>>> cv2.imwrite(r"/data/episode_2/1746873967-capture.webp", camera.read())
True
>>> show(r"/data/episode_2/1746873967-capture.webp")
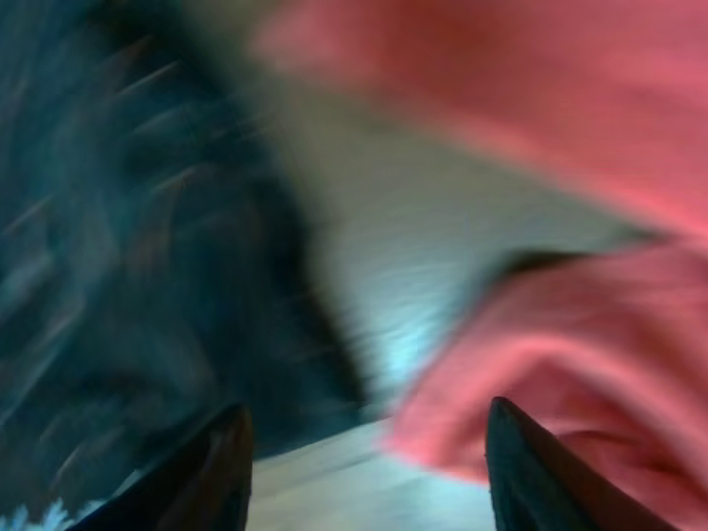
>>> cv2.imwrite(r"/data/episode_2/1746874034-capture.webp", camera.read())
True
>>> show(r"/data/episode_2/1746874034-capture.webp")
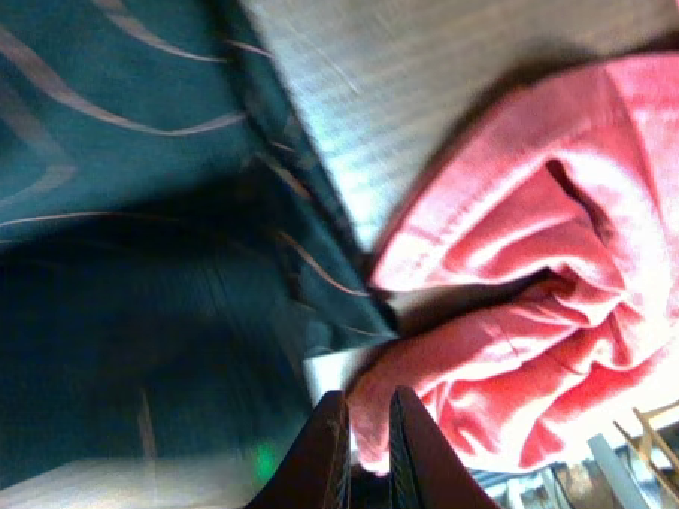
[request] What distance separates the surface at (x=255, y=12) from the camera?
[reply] 112 mm
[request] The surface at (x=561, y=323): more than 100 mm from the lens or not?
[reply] yes
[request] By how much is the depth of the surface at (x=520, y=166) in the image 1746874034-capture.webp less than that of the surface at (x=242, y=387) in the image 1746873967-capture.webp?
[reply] 61 mm
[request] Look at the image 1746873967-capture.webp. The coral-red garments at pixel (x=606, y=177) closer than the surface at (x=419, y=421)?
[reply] yes
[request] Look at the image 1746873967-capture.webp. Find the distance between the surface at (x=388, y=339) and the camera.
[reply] 178 mm
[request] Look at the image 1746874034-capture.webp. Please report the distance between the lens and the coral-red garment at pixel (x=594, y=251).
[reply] 161 mm
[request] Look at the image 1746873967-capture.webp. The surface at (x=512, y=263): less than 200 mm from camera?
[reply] yes
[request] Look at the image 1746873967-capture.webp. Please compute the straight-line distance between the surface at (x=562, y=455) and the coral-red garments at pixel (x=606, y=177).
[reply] 101 mm
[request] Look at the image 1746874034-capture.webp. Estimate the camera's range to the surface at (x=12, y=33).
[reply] 106 mm
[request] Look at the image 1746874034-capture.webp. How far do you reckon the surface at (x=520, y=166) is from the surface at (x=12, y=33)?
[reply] 131 mm
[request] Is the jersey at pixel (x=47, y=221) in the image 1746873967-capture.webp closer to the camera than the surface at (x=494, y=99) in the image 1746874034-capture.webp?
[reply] no
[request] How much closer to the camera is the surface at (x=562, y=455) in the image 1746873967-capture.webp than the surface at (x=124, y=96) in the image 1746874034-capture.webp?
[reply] 50 mm
